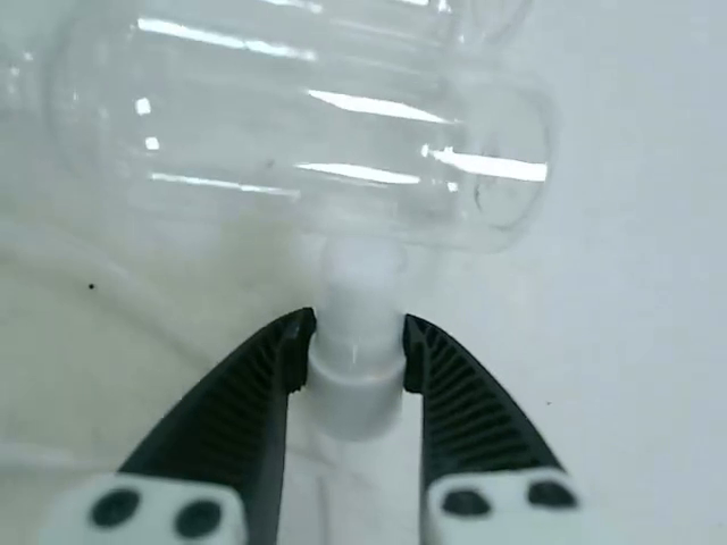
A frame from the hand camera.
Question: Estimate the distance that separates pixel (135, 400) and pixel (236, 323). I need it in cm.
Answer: 3.3 centimetres

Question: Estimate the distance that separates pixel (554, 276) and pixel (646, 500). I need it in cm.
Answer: 8.6 centimetres

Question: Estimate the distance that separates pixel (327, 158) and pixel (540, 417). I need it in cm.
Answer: 10.4 centimetres

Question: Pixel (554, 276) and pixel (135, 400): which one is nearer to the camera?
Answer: pixel (135, 400)

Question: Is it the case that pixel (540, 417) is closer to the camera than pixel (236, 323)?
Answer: no

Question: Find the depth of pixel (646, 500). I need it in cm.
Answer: 17.5 centimetres

